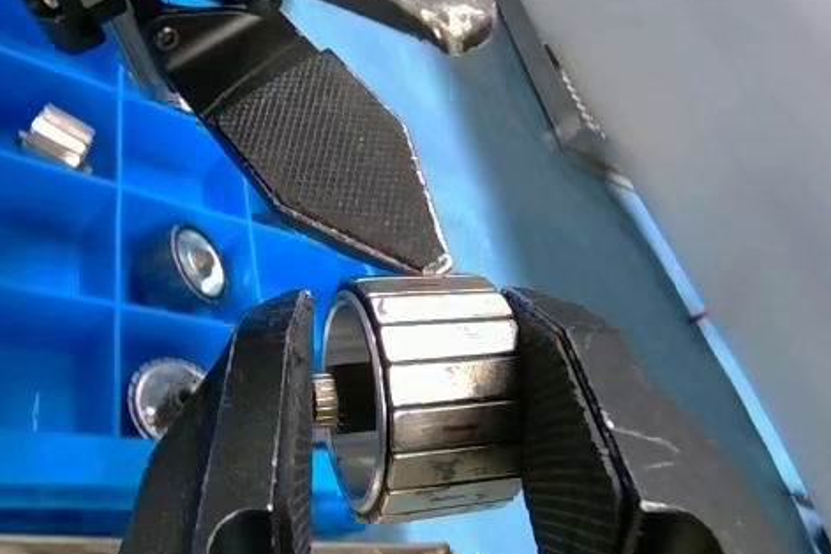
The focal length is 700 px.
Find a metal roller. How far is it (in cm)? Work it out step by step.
Location: (420, 374)
Edge pixels: (411, 277), (428, 515)
Size in pixels = sqrt((428 - 411)**2 + (515 - 277)**2) = 239 px
Actual size ~ 3.1 cm
Distance from the camera = focal length * actual size / size in pixels = 700 * 3.1 / 239 = 9.1 cm
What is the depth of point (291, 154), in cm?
12.5
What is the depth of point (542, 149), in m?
0.628
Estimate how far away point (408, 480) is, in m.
0.086
